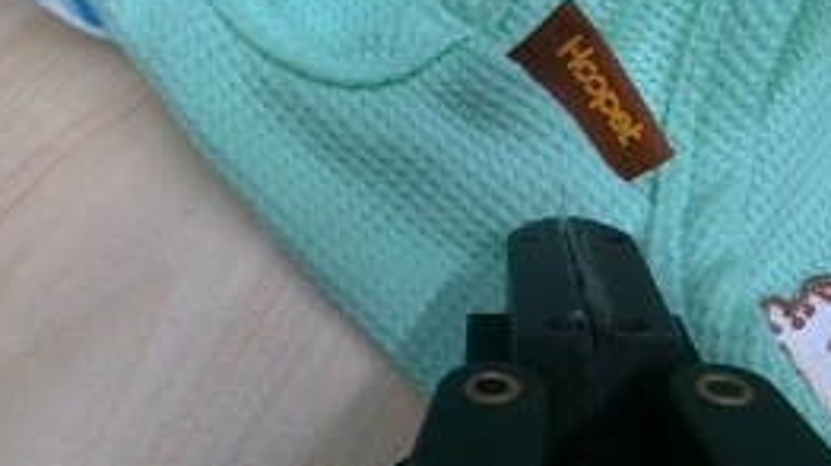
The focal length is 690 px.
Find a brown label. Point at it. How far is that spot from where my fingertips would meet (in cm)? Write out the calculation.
Where the fingertips would meet: at (563, 280), depth ≈ 11.4 cm
Brown label: at (591, 90), depth ≈ 10.0 cm
Forward = object depth - fingertip depth = 10.0 - 11.4 = -1.4 cm
Right of the fingertips ≈ 0.3 cm
Down from the fingertips ≈ -2.9 cm
Distance = sqrt(forward^2 + right^2 + down^2) = sqrt((-1.4)^2 + 0.3^2 + (-2.9)^2) = 3.2 cm
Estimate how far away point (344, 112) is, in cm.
9.7
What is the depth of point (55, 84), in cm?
12.4
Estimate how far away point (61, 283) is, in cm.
11.2
